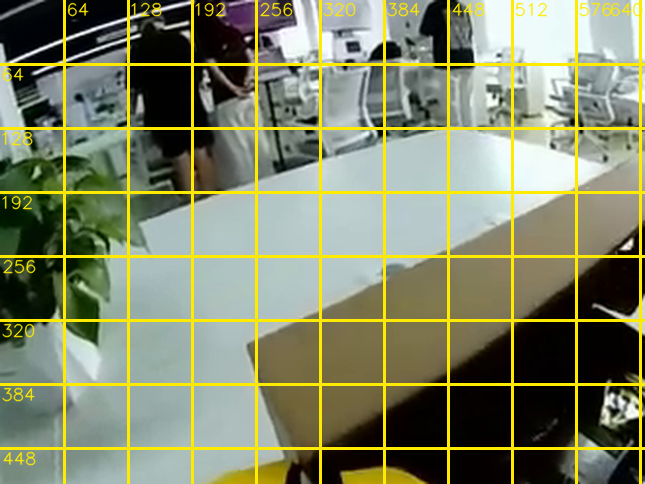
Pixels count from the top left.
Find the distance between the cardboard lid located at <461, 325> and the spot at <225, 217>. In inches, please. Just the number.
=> 31.8
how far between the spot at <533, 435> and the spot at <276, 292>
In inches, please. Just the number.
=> 16.3
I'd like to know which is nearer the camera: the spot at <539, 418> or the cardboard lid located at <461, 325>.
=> cardboard lid located at <461, 325>
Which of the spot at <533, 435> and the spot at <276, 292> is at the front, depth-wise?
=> spot at <533, 435>
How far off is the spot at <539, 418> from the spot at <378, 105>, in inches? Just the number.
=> 126.6
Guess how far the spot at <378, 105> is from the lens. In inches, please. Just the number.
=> 126.1
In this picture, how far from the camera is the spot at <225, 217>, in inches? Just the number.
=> 34.6
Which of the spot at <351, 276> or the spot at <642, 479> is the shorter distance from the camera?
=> spot at <642, 479>
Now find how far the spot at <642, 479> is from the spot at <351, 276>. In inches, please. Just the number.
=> 17.9
